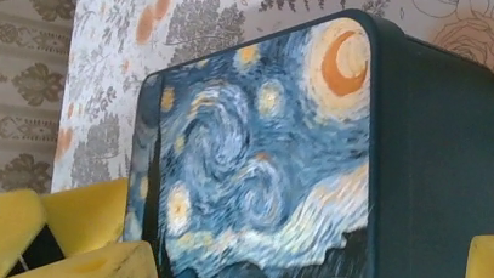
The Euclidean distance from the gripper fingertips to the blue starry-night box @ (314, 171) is 5 cm.
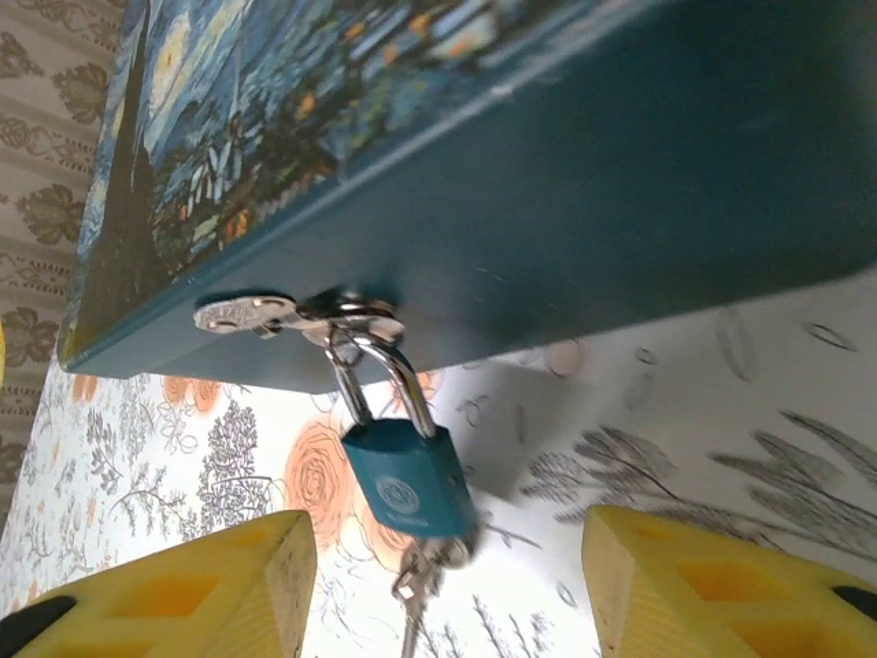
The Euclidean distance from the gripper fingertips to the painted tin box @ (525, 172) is 7 cm.
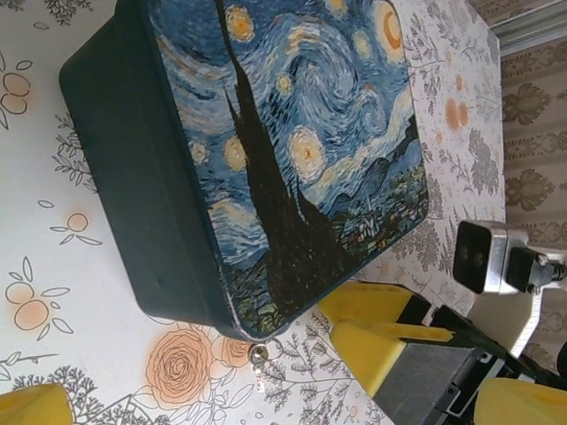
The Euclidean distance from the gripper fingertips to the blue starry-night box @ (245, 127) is 9 cm.
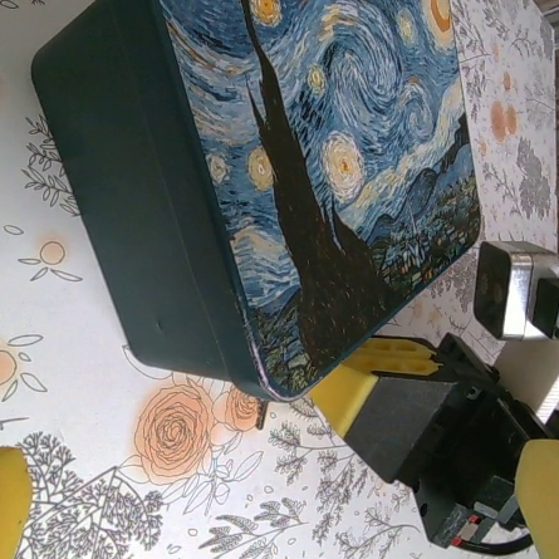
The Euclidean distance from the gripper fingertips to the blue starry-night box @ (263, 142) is 9 cm.
